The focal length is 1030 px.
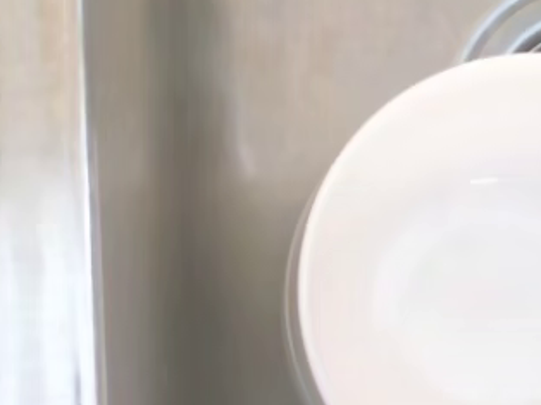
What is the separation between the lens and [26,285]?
227 mm

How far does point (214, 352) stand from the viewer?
0.41 m

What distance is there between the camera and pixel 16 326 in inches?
8.84

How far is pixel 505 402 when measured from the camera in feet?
1.05

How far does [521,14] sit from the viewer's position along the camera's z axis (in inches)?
17.05

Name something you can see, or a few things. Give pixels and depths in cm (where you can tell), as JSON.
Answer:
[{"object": "white bowl", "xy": [533, 304]}, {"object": "divider", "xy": [24, 267], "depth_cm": 22.8}]

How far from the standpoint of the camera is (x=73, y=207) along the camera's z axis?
0.757ft

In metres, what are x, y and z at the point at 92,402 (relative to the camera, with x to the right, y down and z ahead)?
(-0.039, 0.044, 0.223)

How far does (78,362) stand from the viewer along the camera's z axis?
0.733ft

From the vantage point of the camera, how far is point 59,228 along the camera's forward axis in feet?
0.76
